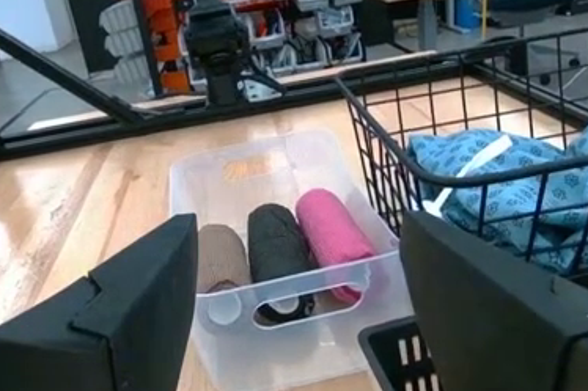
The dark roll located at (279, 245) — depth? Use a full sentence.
Judging by eye, the dark roll located at (279, 245) is 35.7 centimeters from the camera.
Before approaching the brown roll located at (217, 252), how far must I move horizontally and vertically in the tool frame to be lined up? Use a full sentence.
In the gripper frame, pointing the fingers straight at the brown roll located at (217, 252) calls for a shift of 3.2 centimeters to the left and 13.6 centimeters down.
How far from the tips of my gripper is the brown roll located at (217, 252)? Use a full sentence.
From the end effector fingertips to the brown roll located at (217, 252) it is 25.0 centimeters.
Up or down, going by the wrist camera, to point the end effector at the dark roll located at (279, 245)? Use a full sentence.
In the wrist camera frame, the gripper points at the dark roll located at (279, 245) by going down.
